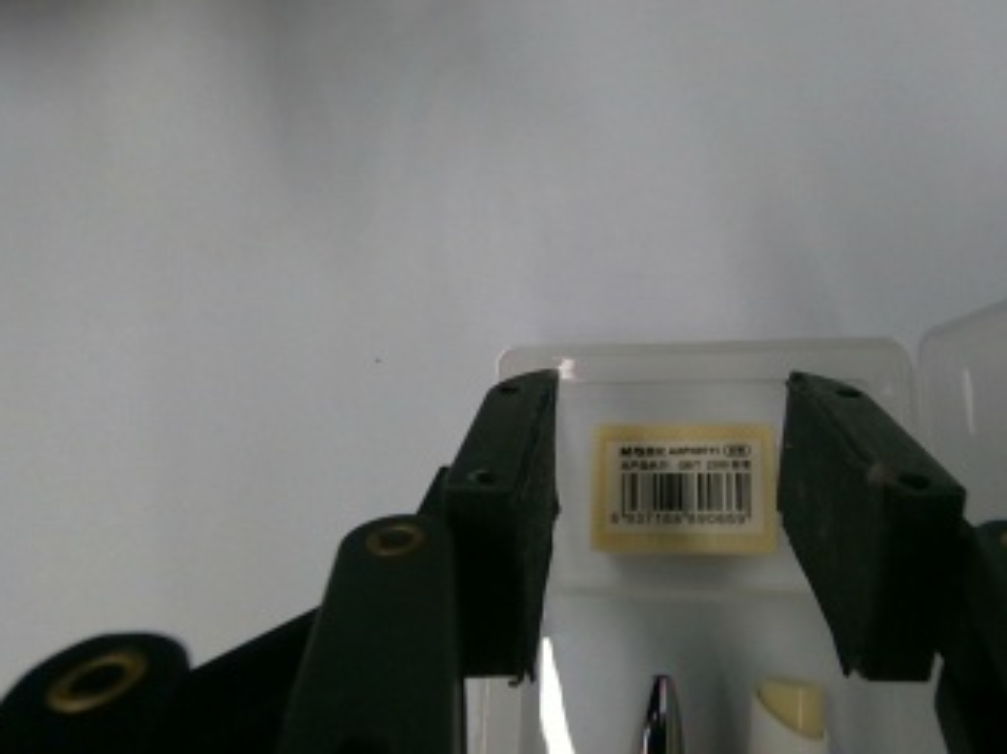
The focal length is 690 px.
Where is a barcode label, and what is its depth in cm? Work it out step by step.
Location: (683, 477)
Endpoints: (598, 488), (771, 488)
Size in pixels = 771 - 598 = 173 px
Actual size ≈ 3.0 cm
Depth = focal length · actual size / size in pixels = 690 · 3.0 / 173 = 12.0 cm
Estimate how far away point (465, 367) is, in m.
0.148
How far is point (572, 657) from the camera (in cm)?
13.0
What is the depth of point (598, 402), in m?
0.141
